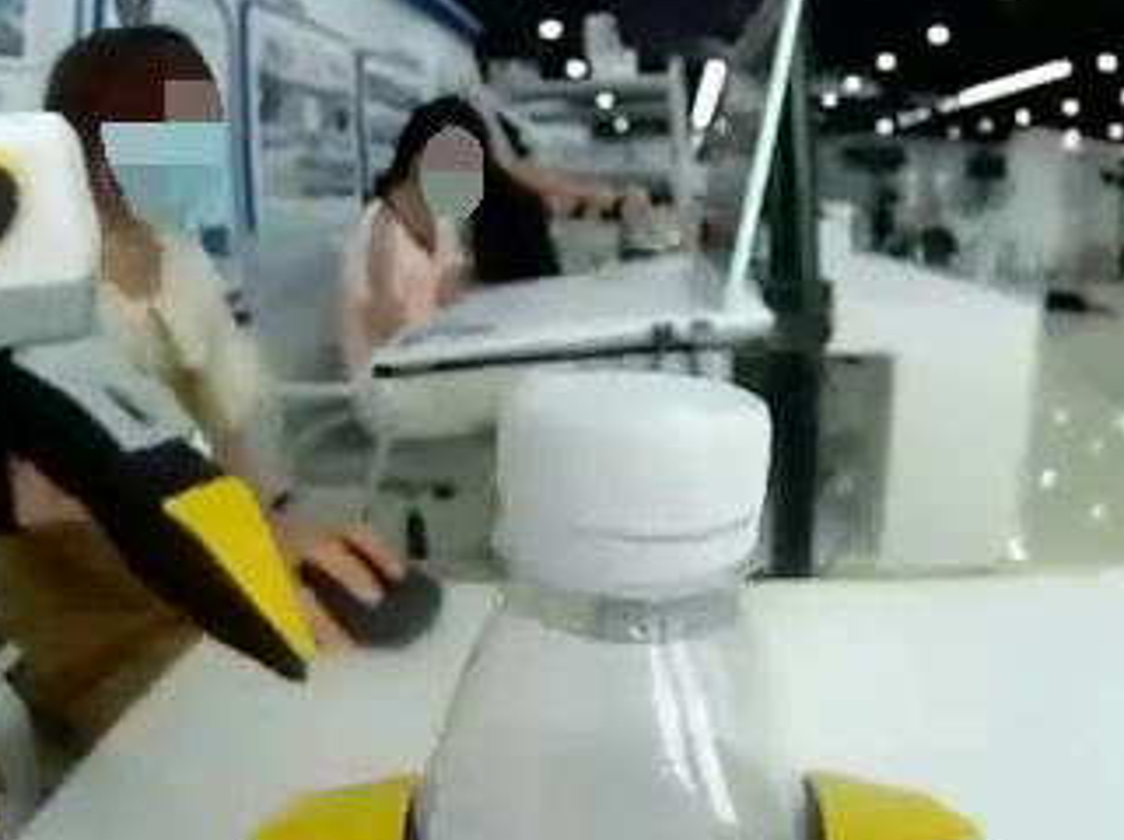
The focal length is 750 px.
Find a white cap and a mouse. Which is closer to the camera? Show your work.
White cap: at (632, 474), depth ≈ 7.8 cm
Mouse: at (390, 624), depth ≈ 37.6 cm
Compare the depths: 7.8 < 37.6
Closer: white cap
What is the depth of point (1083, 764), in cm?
25.0
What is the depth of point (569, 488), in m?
0.08
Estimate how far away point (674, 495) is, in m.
0.08
